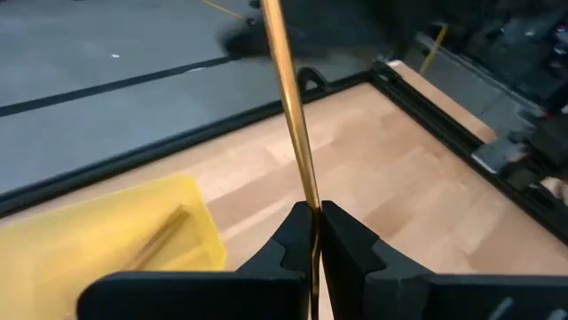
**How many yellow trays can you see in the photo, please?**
One yellow tray

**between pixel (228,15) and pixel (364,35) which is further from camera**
pixel (228,15)

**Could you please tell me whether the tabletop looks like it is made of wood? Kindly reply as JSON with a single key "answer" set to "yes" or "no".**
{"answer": "yes"}

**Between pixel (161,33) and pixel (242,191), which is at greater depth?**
pixel (161,33)

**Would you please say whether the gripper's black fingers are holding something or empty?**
Holding something

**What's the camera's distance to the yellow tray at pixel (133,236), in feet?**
1

